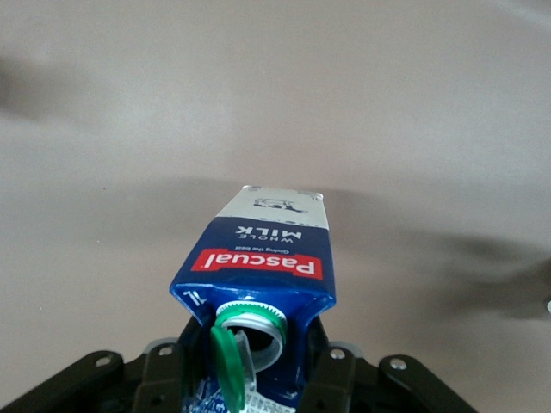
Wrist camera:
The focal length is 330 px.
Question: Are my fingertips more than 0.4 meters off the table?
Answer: no

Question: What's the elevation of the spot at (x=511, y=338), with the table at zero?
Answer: around 0.000 meters

